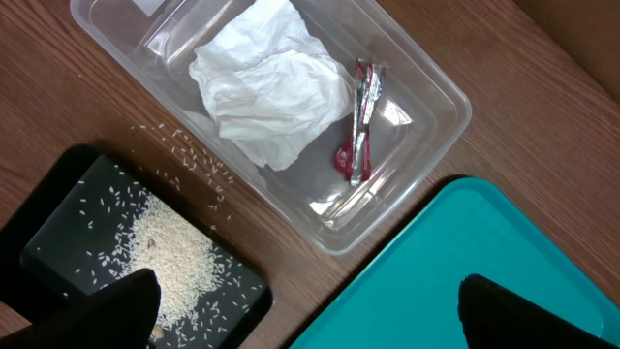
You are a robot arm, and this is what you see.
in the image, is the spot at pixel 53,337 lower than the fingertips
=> yes
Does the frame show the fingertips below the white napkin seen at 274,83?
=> yes
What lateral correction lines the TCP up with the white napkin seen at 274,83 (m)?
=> left 0.039
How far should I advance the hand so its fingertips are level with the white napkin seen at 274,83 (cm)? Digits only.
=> 26.6
